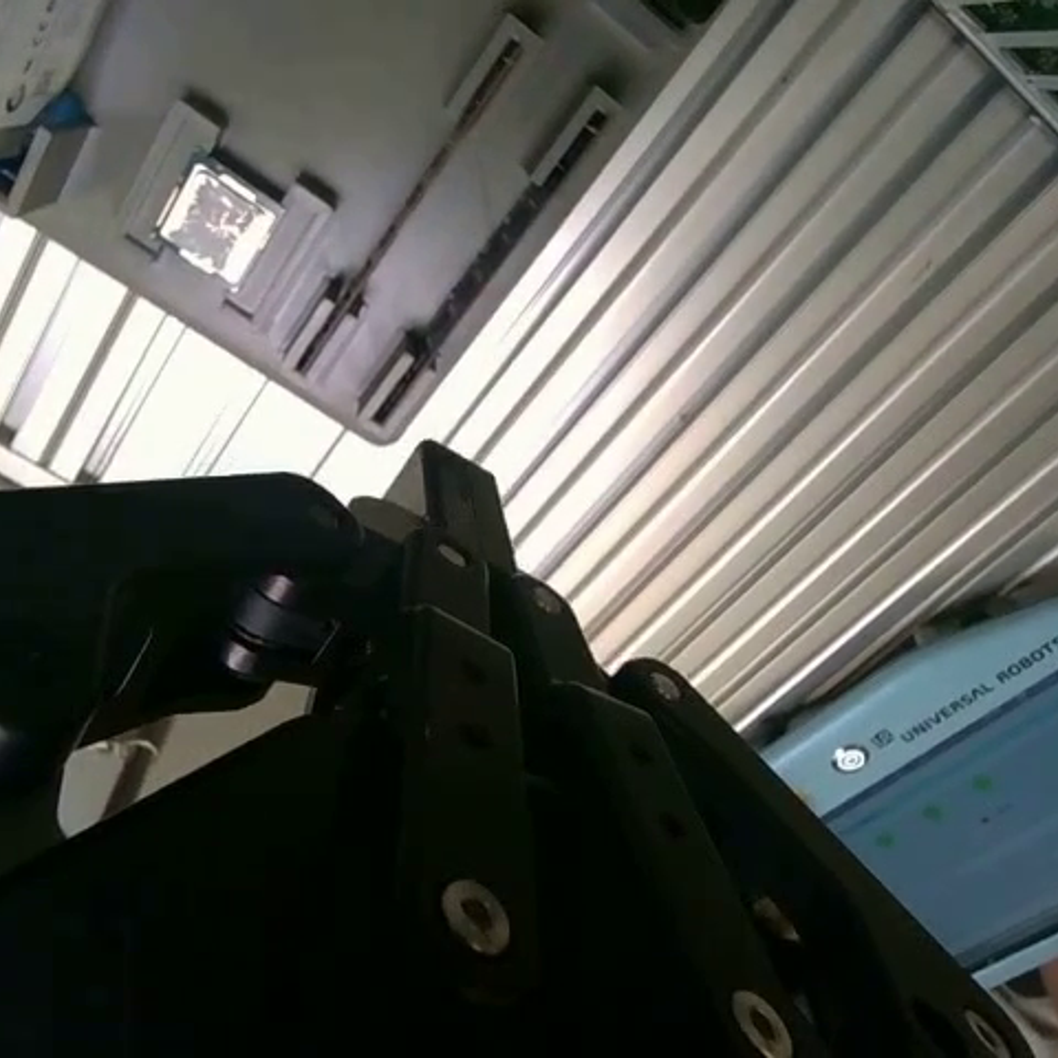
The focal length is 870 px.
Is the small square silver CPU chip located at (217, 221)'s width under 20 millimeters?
No.
